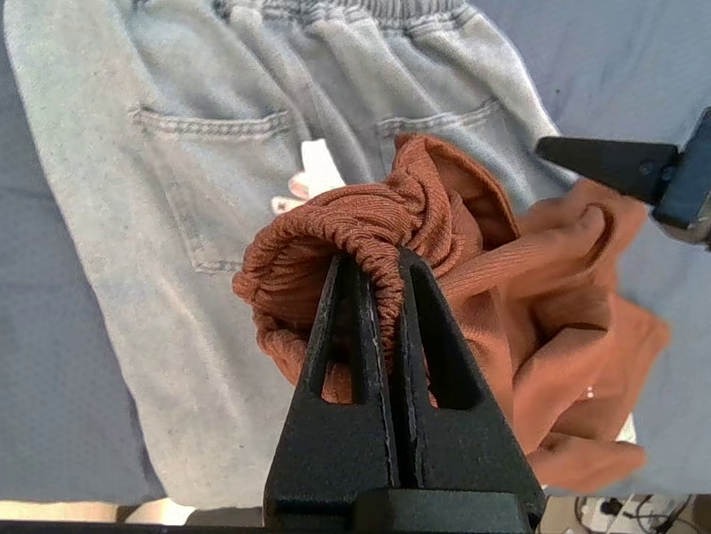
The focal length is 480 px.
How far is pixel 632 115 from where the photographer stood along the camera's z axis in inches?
19.45

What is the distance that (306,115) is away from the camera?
14.18 inches

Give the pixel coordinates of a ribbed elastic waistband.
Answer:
(364, 223)

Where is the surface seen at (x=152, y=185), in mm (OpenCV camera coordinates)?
(-147, -59, 341)

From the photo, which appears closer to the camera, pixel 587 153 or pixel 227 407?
pixel 587 153

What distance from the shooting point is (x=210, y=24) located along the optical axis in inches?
12.23

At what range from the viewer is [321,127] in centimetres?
36.7

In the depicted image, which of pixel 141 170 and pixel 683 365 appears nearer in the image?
pixel 141 170

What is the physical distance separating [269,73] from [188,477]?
12.82 inches

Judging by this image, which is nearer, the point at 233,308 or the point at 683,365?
the point at 233,308

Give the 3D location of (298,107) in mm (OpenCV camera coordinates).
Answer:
(-42, -118, 356)

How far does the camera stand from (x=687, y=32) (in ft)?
1.669

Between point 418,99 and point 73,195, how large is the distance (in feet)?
0.877

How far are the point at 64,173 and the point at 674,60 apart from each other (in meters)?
0.579

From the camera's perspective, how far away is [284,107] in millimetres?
351

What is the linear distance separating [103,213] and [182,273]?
0.228 ft

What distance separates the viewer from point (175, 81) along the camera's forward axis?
30.9cm

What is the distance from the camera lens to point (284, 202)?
13.85 inches
